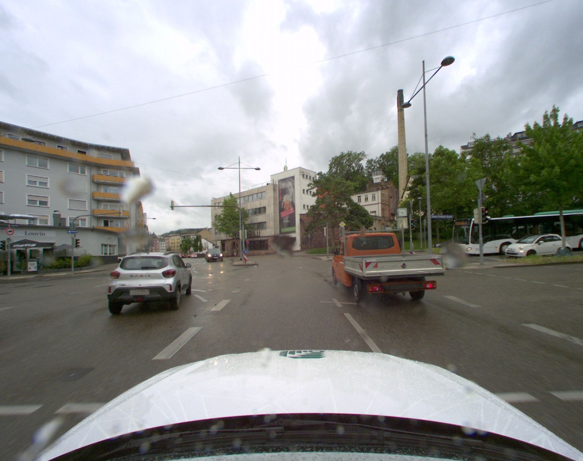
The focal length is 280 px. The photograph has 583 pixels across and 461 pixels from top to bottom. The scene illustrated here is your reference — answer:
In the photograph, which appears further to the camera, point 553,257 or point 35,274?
point 35,274

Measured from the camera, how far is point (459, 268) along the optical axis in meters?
13.9

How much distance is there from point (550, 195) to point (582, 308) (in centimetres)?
1299

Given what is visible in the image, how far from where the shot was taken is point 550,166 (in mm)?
15084

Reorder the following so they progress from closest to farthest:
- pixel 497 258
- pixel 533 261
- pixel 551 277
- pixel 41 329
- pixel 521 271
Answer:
pixel 41 329
pixel 551 277
pixel 521 271
pixel 533 261
pixel 497 258

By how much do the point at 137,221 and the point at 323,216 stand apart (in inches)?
1680

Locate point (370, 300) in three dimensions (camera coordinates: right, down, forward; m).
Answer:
(1.87, 1.63, 6.33)

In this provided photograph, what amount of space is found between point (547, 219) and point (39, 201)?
209ft

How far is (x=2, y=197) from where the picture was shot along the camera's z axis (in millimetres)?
38156

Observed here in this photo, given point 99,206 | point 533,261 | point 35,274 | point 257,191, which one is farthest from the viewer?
point 257,191

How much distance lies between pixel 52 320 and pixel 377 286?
7.34 meters

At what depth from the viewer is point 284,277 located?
1360cm

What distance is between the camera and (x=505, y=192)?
31.7 m

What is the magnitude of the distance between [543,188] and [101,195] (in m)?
54.0

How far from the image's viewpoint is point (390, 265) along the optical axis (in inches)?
238

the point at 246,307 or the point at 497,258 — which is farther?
the point at 497,258

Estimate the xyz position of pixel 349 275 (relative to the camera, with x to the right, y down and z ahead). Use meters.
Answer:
(1.77, 1.35, 8.20)

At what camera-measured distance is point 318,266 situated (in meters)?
18.9

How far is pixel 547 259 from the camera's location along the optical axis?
1432cm

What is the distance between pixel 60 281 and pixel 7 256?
11.6m

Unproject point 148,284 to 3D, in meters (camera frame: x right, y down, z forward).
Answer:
(-3.11, 1.18, 6.04)

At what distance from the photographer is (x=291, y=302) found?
7543 millimetres
